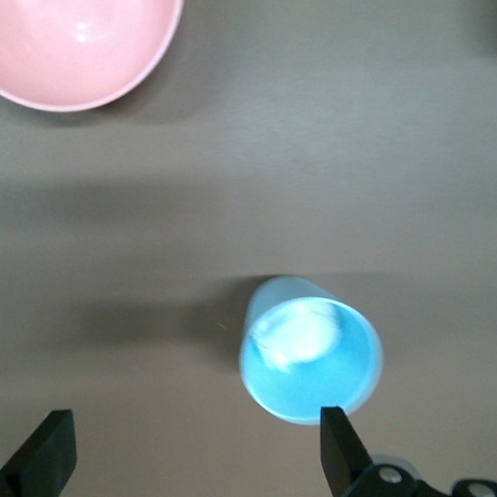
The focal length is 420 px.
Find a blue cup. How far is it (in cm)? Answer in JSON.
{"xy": [311, 351], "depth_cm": 28.9}
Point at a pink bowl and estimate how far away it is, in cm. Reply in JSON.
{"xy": [49, 54], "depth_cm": 25.0}
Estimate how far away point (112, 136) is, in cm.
27.9
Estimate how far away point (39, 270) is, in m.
0.300
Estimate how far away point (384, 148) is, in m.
0.283
